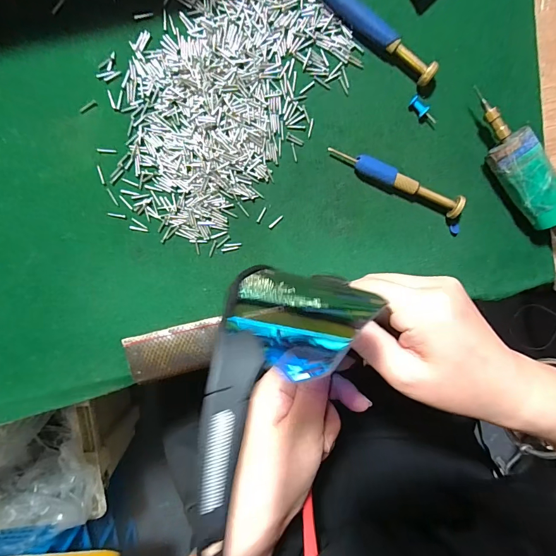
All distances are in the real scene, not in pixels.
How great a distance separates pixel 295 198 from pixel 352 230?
0.046 metres

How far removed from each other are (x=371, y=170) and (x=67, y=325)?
0.236 metres

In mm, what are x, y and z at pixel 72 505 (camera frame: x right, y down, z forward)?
(-426, 475, 722)

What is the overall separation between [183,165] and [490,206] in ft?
0.710

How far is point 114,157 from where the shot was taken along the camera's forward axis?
0.812ft

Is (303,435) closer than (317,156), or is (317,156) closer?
(303,435)

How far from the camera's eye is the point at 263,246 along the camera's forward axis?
0.254 meters

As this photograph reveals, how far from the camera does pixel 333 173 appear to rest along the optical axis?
0.827 feet

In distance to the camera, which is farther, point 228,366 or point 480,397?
point 480,397

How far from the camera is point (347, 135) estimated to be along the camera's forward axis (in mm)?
250

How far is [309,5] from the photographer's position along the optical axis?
241 mm

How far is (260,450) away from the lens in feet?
0.665

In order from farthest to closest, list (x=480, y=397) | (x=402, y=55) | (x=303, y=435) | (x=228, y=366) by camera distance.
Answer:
(x=402, y=55), (x=303, y=435), (x=480, y=397), (x=228, y=366)

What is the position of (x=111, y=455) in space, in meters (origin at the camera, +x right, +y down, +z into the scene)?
(-0.396, 0.427, 0.837)

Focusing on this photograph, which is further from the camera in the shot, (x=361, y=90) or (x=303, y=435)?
(x=361, y=90)

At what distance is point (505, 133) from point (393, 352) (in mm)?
165

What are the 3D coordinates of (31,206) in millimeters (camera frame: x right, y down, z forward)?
(-162, -45, 246)

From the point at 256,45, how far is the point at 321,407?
234mm

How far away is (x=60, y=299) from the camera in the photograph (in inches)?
9.90

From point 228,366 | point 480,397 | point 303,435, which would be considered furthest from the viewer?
point 303,435

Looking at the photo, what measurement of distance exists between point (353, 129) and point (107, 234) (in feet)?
0.596

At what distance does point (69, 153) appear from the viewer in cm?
24.6

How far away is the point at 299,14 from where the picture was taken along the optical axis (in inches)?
9.51
